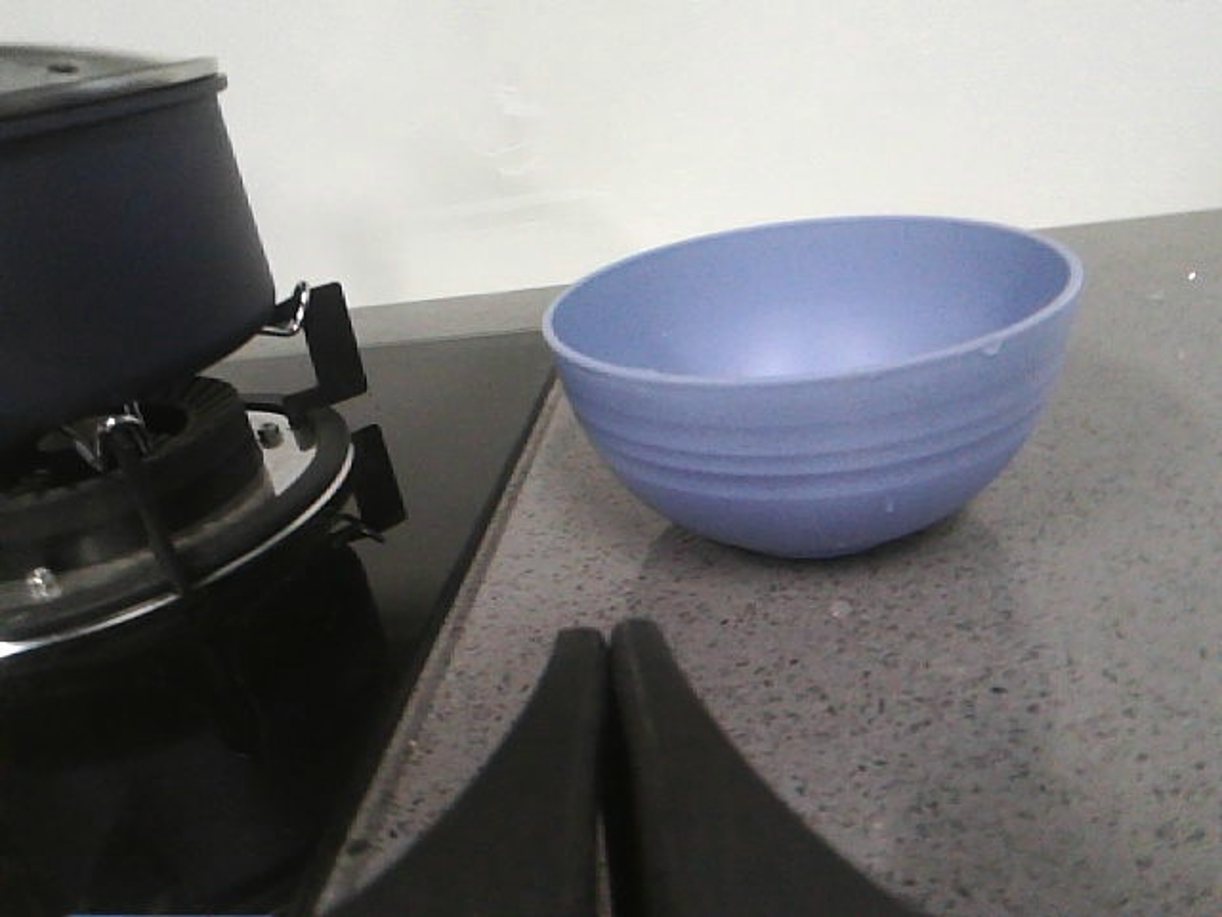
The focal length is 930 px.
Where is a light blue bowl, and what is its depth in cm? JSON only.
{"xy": [808, 386], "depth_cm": 20.7}
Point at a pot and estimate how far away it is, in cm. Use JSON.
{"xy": [134, 266], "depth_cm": 28.0}
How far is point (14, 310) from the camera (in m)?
0.263
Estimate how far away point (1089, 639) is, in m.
0.228
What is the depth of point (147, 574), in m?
0.296
